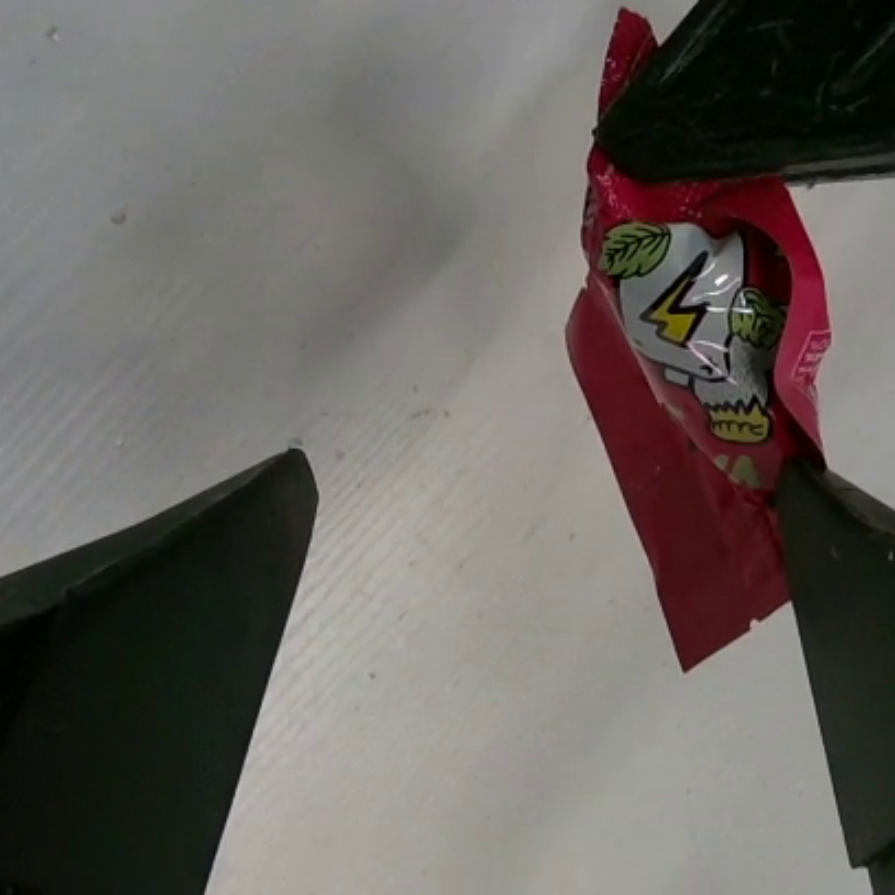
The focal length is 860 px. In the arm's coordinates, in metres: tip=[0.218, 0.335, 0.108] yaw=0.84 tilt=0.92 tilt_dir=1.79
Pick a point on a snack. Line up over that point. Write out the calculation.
Snack: at (700, 412)
Where the gripper would land: (344, 393)
Error right in the picture ≈ 0.014 m
Error up in the picture ≈ 0.014 m (measured parallel to the ground, though from here the point appears below the landing spot)
Picture right, in the arm's axes = (cos(yaw), sin(yaw)) = (cos(0.84), sin(0.84)) = (0.667, 0.745)
Picture up, in the arm's axes = (-sin(yaw), cos(yaw)) = (-0.745, 0.667)
Move = error right × picture right + error up × picture up = 0.014 × (0.667, 0.745) + 0.014 × (-0.745, 0.667) = (-0.001, 0.020) m
Goal = tip + move = (0.218, 0.335) + (-0.001, 0.020) = (0.217, 0.355) m
Length of the move = √((-0.001)² + 0.020²) = 0.02002 m
Lined up before the move (within 0.02 m)? 0.02002 ≥ 0.02, so no
